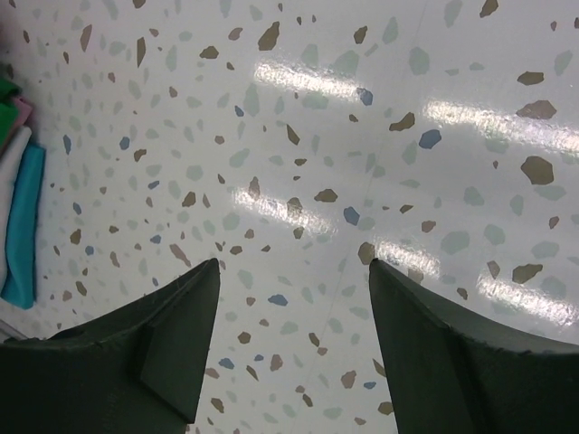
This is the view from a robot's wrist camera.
Distance from the end of the fingers to the spot at (13,158), please. Tell me briefly. Estimated at 41.2cm.
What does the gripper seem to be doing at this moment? Hovering open, holding nothing
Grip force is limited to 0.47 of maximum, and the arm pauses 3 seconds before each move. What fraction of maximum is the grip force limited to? 0.47 of maximum
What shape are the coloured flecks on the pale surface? They are irregular, angular chips with uneven edges.
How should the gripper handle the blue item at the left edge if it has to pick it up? Approach it slowly and grip it gently, since it sits right beside other items.
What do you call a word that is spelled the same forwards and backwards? It is called a palindrome.
